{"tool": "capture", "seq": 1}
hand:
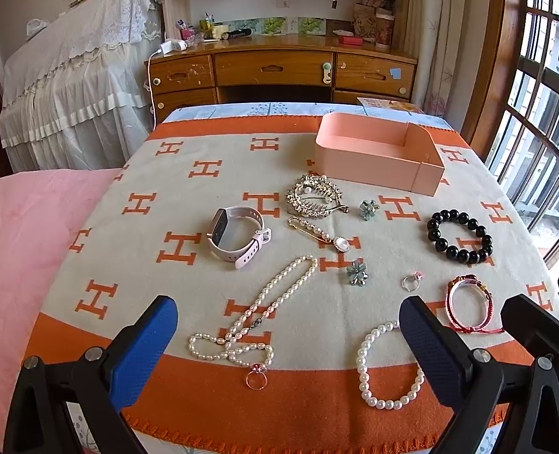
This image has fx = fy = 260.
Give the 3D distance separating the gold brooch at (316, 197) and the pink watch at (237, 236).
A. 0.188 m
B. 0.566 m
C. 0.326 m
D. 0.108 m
D.
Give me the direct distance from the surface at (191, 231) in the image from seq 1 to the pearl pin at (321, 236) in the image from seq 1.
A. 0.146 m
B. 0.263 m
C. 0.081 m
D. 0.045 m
A.
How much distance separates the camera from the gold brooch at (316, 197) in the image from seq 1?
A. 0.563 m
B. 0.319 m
B.
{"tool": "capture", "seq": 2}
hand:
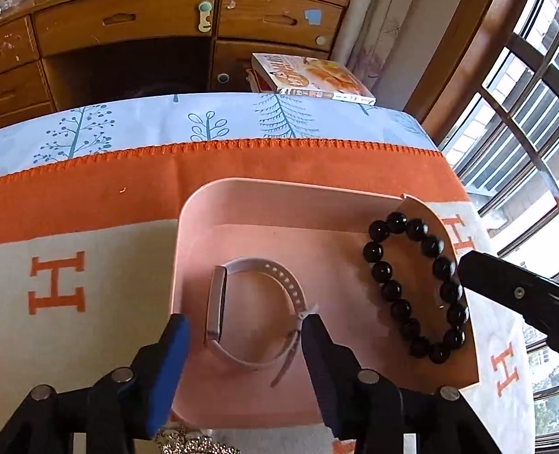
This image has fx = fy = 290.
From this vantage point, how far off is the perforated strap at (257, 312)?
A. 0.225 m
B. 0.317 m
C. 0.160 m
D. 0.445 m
C.
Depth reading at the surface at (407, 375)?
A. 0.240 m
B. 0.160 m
B.
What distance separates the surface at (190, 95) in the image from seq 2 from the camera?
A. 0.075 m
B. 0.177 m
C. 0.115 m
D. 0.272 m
D.
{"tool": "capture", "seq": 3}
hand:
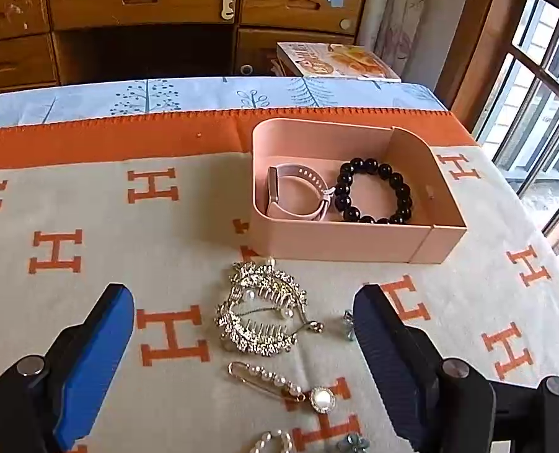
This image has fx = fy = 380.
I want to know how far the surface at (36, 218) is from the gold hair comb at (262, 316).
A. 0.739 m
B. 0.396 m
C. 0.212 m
C.
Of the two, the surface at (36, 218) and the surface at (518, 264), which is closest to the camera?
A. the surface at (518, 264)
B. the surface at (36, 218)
B.
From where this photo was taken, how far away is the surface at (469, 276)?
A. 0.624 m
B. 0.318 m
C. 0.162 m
B.
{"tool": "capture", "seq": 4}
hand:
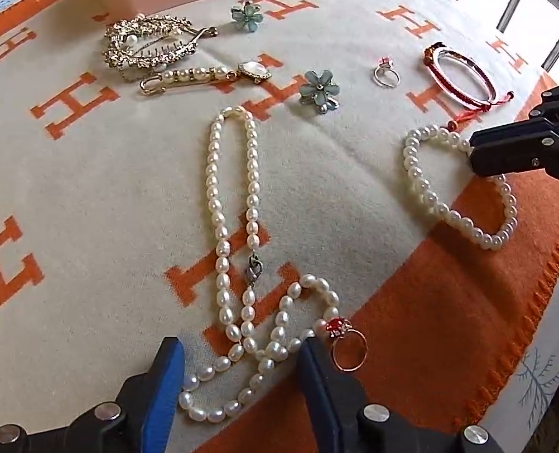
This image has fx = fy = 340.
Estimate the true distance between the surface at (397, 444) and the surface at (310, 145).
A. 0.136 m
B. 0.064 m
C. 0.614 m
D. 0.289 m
A.
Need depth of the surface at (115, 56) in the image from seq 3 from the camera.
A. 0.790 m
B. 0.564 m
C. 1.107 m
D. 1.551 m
C.
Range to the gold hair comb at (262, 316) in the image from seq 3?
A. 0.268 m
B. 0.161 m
A.
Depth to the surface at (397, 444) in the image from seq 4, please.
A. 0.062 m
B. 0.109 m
A.
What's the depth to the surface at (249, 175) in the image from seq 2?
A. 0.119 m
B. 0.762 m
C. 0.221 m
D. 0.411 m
C.
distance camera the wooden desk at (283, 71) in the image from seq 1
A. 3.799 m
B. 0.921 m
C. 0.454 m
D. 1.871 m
B.
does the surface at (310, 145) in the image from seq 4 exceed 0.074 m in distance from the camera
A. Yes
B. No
A.
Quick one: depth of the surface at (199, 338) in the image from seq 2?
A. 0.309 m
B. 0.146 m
B.
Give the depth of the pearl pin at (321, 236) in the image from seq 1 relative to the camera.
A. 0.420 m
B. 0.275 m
B.
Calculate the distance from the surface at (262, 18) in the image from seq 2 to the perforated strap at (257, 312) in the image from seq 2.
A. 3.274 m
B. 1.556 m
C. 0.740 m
C.
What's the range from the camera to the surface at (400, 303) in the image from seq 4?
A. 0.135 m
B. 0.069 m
A.
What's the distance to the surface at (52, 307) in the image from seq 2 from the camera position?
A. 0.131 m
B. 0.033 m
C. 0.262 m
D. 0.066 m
A.
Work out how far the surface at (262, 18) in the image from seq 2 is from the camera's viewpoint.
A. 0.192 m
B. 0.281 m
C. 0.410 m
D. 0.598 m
D.
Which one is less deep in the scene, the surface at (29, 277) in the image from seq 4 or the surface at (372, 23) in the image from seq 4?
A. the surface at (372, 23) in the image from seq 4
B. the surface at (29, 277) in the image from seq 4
B.
